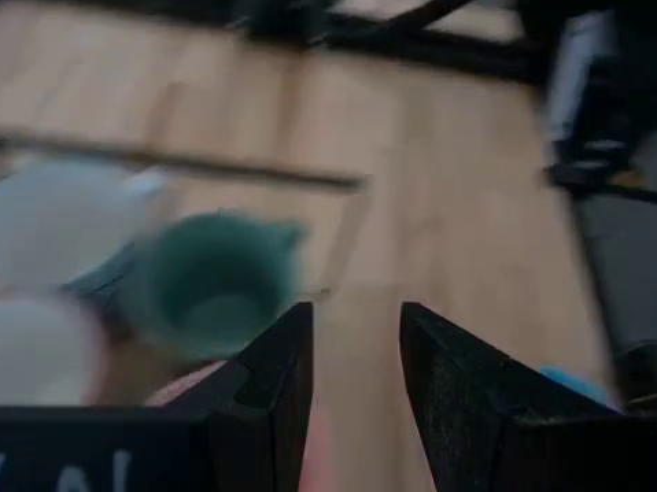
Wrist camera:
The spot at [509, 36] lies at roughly 682 millimetres from the camera.
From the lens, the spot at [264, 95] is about 537 millimetres away.
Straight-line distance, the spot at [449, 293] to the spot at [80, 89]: 458 millimetres.
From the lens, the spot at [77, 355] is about 202 millimetres away.
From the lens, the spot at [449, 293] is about 424 millimetres away.
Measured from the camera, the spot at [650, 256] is 1641 millimetres away.
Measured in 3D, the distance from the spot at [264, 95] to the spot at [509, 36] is 409 millimetres.
